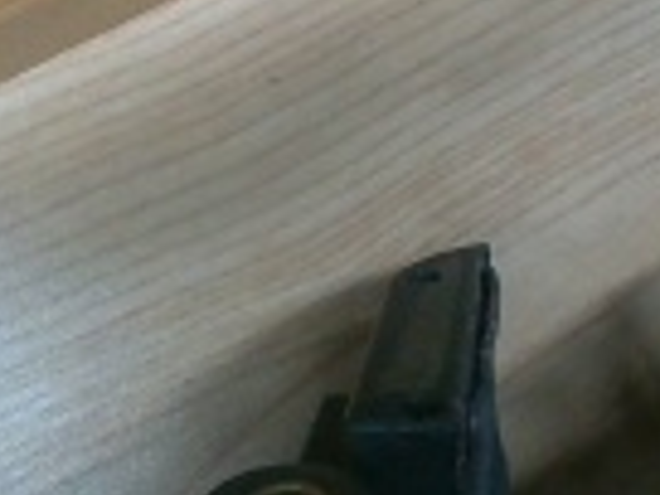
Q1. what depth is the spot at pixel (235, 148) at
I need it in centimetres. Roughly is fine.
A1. Looks like 12 cm.

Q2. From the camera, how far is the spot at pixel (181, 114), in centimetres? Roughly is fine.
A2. Depth: 12 cm.

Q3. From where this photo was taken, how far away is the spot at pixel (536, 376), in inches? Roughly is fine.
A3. It's roughly 4 in from the lens.

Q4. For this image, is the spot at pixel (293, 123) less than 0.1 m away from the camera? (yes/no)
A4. No

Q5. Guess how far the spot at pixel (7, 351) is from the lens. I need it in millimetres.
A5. It's 116 mm away.

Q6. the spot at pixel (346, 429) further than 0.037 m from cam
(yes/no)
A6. Yes

